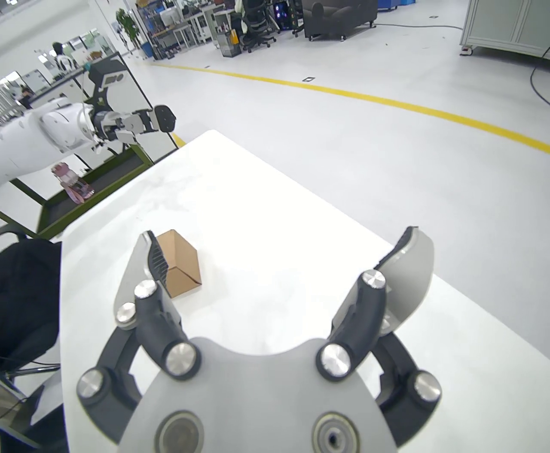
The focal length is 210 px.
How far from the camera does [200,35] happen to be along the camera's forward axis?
13.377 feet

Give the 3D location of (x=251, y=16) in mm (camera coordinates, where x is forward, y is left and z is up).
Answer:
(3034, 332, 3061)

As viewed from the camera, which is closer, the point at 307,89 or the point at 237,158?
the point at 237,158

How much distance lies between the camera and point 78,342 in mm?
356

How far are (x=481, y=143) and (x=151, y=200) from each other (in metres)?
1.828

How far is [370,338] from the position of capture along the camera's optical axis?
62 mm

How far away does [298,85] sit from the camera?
88.76 inches

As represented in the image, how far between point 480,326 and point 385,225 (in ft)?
2.818

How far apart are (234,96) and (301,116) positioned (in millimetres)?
1053

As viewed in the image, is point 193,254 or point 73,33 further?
point 73,33

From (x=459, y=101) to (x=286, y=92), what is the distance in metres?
1.564

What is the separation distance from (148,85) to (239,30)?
1.772 meters

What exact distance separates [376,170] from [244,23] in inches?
137.78

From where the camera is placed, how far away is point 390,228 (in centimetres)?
101.1

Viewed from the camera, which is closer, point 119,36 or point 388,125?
point 388,125

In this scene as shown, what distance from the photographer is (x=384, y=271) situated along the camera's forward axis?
0.083 m

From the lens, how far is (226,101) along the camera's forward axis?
2388 millimetres

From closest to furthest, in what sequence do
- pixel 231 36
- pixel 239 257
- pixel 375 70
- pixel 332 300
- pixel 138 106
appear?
pixel 332 300
pixel 239 257
pixel 138 106
pixel 375 70
pixel 231 36

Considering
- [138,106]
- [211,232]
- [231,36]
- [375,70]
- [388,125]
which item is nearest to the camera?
[211,232]

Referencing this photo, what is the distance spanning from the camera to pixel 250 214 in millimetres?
446

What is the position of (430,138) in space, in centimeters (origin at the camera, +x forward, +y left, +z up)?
(133.3, -107.0, 50.1)

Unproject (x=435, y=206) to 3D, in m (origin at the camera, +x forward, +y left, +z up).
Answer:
(1.027, -0.847, 0.031)

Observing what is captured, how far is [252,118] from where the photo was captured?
2.023 meters
